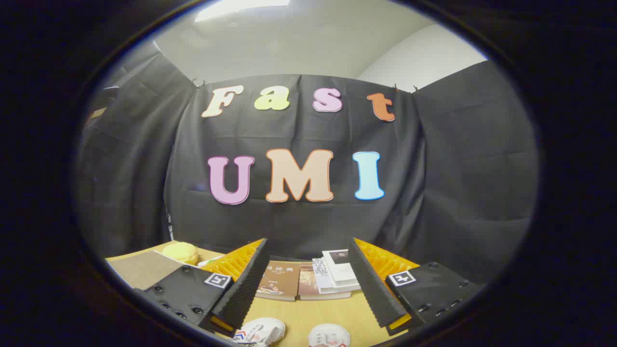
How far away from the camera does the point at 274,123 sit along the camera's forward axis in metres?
0.891

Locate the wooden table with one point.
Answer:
(308, 313)

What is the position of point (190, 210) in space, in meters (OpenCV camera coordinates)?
(-0.770, 0.223, 0.767)

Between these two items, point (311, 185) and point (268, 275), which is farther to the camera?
point (311, 185)

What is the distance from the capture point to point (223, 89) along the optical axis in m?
0.914

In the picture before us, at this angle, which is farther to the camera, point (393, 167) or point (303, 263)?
point (393, 167)

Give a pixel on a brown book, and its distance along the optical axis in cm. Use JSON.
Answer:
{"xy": [279, 284], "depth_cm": 42.3}

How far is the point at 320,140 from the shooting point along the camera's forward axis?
884 millimetres

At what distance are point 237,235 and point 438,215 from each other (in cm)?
121.0

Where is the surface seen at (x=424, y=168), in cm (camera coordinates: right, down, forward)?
(74.7, -8.6, 86.4)

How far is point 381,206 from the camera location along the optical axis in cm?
84.2

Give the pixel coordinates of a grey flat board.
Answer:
(142, 268)

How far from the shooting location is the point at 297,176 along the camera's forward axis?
2.816 ft

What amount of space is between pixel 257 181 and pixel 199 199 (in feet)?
1.362

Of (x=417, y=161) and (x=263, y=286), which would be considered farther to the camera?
(x=417, y=161)

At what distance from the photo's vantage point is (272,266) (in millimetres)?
562

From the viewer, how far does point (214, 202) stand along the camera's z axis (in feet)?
2.662

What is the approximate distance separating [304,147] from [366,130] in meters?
0.406

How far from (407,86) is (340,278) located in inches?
67.83

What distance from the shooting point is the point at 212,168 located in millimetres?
834
